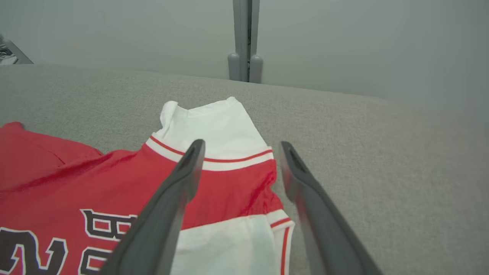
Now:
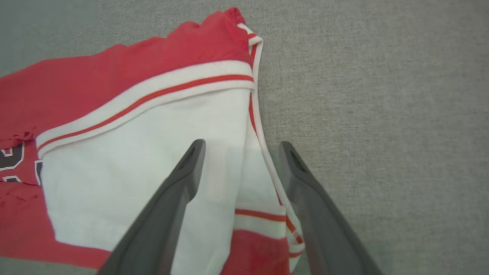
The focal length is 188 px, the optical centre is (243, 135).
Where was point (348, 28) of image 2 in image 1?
[355, 224]
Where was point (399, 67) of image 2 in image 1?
[390, 266]
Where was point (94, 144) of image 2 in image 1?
out of view
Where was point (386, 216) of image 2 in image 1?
out of view
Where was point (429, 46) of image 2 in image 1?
[410, 250]
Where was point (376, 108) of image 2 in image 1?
out of view
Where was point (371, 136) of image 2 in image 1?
out of view
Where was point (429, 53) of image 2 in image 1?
[411, 256]
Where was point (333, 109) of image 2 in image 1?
out of view
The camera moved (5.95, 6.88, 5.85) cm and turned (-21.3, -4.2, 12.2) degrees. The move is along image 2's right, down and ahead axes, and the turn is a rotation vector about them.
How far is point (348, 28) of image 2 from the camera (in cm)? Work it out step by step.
Match in image 1: (355, 224)
Lens distortion: small
Without the rotation = (355, 224) rotated by (21.3, 4.2, -12.2) degrees = (374, 125)
Disparity in y = 125 - 28 = 97 px
Pixels from centre = 125 - 135 = -10 px
Depth = (focal length × move down - pixels from centre × move ahead) / disparity = (188 × 6.88 - (-10) × 5.85) / 97 = (1293.44 - (-58.5)) / 97 = 1351.94 / 97 = 13.9 cm
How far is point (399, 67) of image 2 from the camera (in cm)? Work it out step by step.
Match in image 1: (390, 266)
Lens distortion: too large to triangulate
Depth ≈ 12.2 cm
